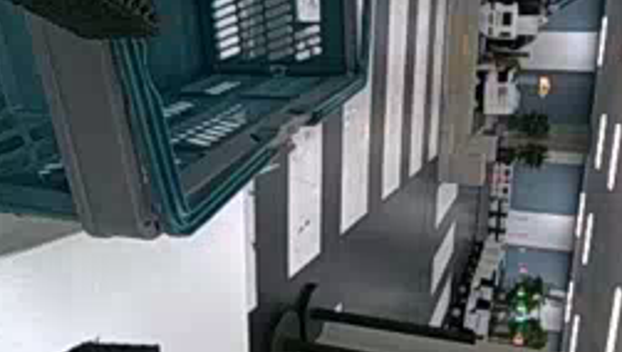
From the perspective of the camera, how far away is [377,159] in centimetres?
392.3

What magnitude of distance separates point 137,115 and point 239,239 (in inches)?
15.93

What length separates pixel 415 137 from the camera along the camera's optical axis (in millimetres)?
5090

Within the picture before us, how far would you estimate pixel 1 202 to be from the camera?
0.264 m

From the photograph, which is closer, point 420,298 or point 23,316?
point 23,316

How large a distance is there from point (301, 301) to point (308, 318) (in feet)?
0.386

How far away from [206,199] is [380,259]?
4.163 meters

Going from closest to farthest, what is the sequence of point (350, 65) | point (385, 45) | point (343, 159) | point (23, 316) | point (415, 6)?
1. point (23, 316)
2. point (350, 65)
3. point (343, 159)
4. point (385, 45)
5. point (415, 6)

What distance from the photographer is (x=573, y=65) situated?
1242.1 cm

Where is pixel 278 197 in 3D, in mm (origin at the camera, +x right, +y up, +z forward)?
(-139, -97, 2457)

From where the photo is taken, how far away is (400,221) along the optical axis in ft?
15.870

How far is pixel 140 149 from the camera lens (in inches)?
8.86

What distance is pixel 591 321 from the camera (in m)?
9.754

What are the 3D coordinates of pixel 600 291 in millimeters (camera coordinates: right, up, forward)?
(5250, -2091, 9216)

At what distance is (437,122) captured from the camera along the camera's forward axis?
6.223m

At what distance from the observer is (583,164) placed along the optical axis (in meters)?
12.524

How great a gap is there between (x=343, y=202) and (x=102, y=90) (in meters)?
3.101

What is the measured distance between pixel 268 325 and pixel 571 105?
1223.6 centimetres

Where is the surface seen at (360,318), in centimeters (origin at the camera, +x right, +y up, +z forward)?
(26.7, -75.7, 281.9)

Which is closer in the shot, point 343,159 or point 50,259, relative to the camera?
point 50,259

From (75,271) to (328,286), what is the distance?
9.401 ft

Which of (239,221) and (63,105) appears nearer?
(63,105)

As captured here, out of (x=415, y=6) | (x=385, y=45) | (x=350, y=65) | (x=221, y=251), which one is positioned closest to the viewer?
(x=350, y=65)
